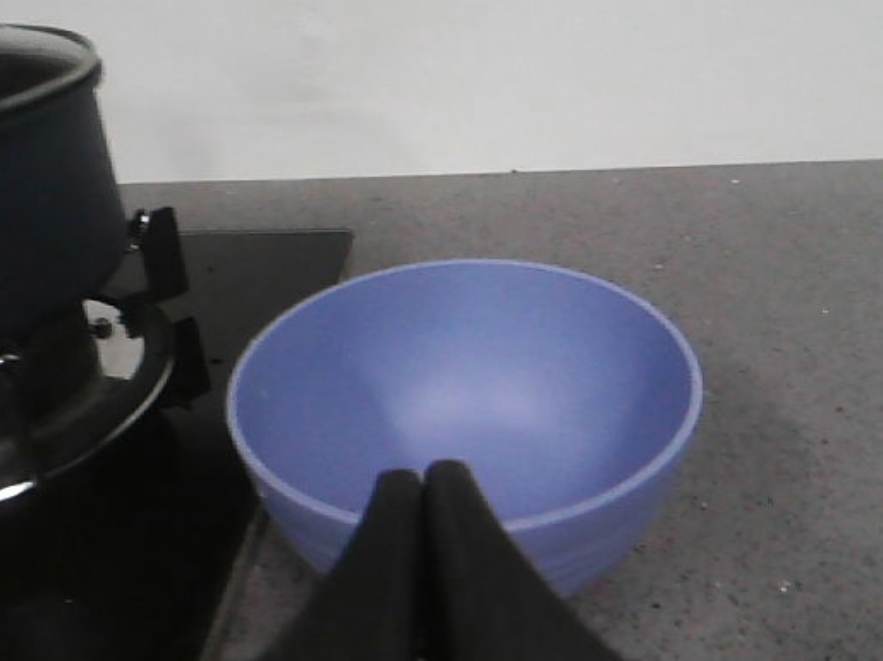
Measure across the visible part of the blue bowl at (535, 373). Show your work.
Actual span ≈ 13.8 cm
Edge pixels: (230, 398), (688, 441)
Apparent span = sqrt((688 - 230)^2 + (441 - 398)^2) = 460 px
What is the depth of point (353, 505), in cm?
29.8
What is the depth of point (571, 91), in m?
0.586
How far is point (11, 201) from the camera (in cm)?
29.7
